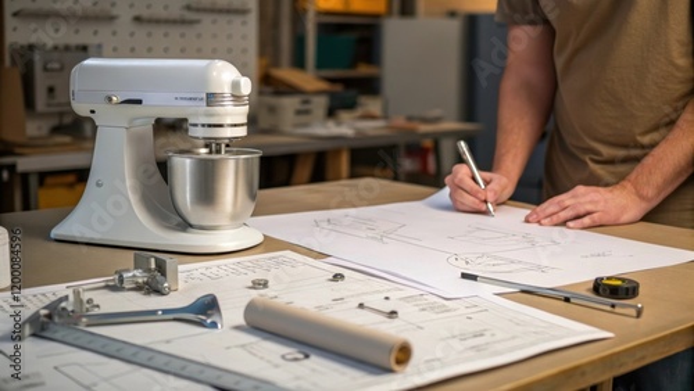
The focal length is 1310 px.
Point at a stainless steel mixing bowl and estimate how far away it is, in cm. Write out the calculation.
Position in the image: (214, 186)
Opposite edges: (168, 186), (257, 186)
Span in pixels = 257 - 168 = 89 px
Actual span ~ 14.6 cm
Depth = focal length * actual span / span in pixels = 1310 * 14.6 / 89 = 214.9 cm
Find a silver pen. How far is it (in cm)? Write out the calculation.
Position in the image: (555, 293)
Opposite edges: (461, 275), (643, 309)
Span in pixels = sqrt((643 - 461)**2 + (309 - 275)**2) = 185 px
Actual span ~ 26.5 cm
Depth = focal length * actual span / span in pixels = 1310 * 26.5 / 185 = 187.6 cm
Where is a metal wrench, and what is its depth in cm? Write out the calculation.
Position in the image: (72, 318)
Opposite edges: (22, 323), (221, 311)
Span in pixels = sqrt((221 - 22)**2 + (323 - 311)**2) = 199 px
Actual span ~ 26.5 cm
Depth = focal length * actual span / span in pixels = 1310 * 26.5 / 199 = 174.4 cm
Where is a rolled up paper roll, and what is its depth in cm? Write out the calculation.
Position in the image: (329, 333)
Opposite edges: (246, 308), (410, 357)
Span in pixels = sqrt((410 - 246)**2 + (357 - 308)**2) = 171 px
Actual span ~ 21.4 cm
Depth = focal length * actual span / span in pixels = 1310 * 21.4 / 171 = 163.9 cm
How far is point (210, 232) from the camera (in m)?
2.175
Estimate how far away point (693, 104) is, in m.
2.550
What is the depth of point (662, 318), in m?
1.810
